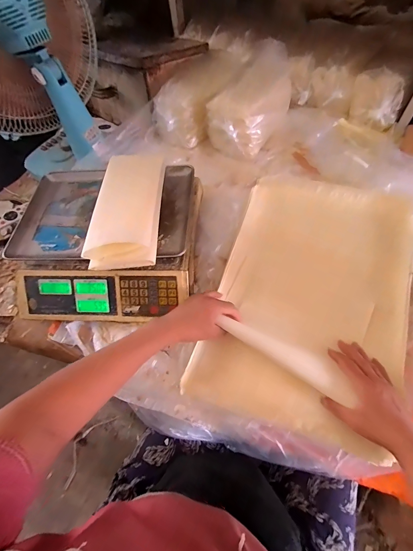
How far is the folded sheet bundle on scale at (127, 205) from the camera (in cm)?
49.0
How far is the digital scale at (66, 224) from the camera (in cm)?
55.0
